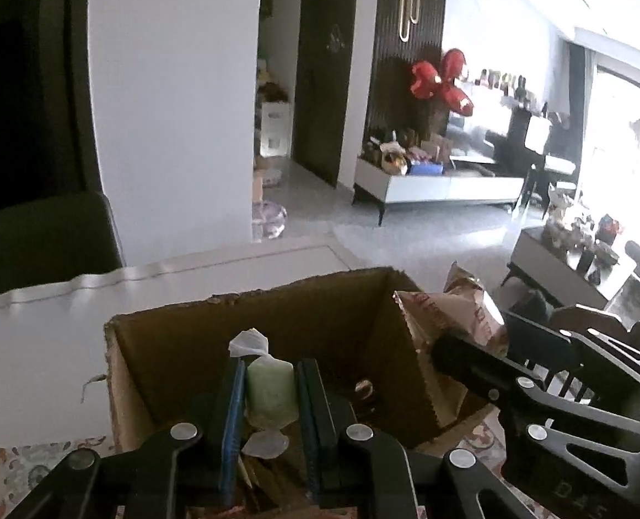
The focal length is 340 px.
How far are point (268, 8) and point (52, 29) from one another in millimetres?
3243

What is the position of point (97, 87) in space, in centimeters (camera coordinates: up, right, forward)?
(59.2, -70.0, 83.1)

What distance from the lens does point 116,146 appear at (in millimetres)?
975

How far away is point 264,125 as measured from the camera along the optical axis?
320.4cm

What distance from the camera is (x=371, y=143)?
2.320 metres

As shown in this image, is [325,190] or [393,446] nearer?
[393,446]

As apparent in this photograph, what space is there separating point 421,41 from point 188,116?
6.491ft

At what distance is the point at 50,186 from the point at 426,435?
1.480 meters

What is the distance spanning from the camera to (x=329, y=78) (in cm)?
260.7

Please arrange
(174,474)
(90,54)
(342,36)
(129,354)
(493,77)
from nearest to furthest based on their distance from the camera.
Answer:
(174,474) < (129,354) < (90,54) < (342,36) < (493,77)

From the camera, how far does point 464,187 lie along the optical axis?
2.585m

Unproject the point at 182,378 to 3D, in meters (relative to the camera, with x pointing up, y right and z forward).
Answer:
(-0.096, -0.108, 0.243)

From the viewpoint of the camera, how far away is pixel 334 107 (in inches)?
103.14

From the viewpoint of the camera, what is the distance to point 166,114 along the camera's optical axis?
101.7cm

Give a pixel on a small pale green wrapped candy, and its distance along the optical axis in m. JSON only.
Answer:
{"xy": [272, 392], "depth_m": 0.108}

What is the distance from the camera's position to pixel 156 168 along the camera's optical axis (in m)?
1.101

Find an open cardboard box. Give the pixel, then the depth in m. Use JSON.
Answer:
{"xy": [318, 316], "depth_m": 0.273}

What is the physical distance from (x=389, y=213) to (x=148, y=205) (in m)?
1.872

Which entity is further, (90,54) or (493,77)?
(493,77)
